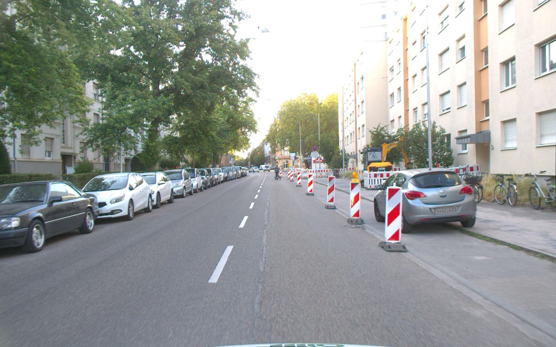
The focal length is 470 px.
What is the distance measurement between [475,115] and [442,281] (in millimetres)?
22647

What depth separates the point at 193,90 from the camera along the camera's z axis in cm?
3701

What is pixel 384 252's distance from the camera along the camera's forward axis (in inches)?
354

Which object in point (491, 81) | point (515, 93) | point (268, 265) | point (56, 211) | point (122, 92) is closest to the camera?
point (268, 265)

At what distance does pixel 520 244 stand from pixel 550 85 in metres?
12.6

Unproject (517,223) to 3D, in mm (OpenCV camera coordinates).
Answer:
(5781, 1238, 11518)

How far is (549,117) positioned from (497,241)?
12386mm

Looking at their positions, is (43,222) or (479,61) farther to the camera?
(479,61)

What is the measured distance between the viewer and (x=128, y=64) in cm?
3572

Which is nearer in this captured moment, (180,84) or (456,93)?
(456,93)

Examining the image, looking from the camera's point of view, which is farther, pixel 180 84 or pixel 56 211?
pixel 180 84

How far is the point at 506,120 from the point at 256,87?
23.9 meters

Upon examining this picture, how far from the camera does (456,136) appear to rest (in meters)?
30.3

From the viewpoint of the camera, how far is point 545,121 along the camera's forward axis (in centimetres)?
1964

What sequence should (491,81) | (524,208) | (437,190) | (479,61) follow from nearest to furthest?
(437,190) < (524,208) < (491,81) < (479,61)

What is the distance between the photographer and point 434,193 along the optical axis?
35.8ft

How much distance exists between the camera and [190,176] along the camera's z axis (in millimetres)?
27897

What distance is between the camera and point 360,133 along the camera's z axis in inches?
2398

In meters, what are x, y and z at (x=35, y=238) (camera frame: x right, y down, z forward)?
(-4.80, 1.26, 9.08)

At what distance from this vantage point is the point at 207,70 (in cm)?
4286

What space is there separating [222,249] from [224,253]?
0.96 feet

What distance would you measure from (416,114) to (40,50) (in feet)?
108

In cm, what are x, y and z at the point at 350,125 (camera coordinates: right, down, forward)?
(1020, -652, 7002)
